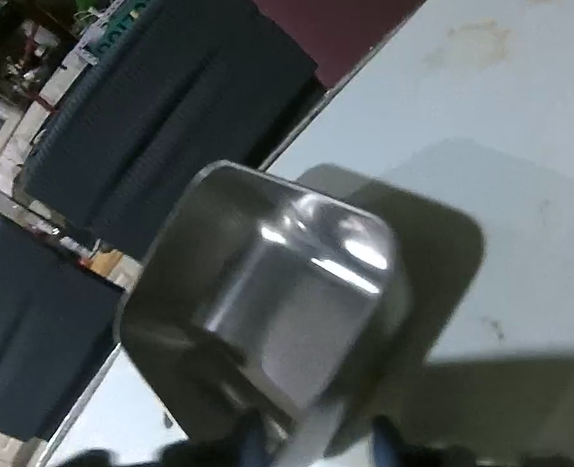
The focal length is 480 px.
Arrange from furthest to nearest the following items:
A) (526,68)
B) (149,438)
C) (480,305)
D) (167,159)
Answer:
(167,159) > (149,438) > (526,68) > (480,305)

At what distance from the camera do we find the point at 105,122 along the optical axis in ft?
1.924

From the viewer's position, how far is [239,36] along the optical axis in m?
0.612

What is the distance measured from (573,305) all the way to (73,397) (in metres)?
0.789

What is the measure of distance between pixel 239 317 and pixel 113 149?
436mm

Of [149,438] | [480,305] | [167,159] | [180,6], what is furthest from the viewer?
[167,159]

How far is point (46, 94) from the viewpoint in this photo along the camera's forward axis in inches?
61.01

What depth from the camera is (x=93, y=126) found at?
580 mm

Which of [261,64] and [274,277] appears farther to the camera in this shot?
[261,64]

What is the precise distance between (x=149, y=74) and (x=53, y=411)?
575mm

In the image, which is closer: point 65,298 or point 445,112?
point 445,112

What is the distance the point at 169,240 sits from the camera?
0.247m

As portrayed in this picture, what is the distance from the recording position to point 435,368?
0.173 m

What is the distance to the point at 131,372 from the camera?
319mm

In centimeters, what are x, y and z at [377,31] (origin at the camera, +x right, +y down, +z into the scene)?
(30.7, -73.2, 159.1)

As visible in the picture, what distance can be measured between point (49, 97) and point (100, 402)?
1.560 metres

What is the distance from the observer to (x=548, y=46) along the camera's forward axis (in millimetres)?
220

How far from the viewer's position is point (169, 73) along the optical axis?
596 mm

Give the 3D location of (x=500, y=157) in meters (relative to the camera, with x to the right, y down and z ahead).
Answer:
(0.097, -0.038, 0.205)

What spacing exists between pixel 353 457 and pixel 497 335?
75mm

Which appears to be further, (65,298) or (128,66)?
(65,298)

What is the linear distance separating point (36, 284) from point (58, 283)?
0.035 metres

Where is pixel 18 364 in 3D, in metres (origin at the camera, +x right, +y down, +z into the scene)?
(-0.439, 0.190, 0.667)
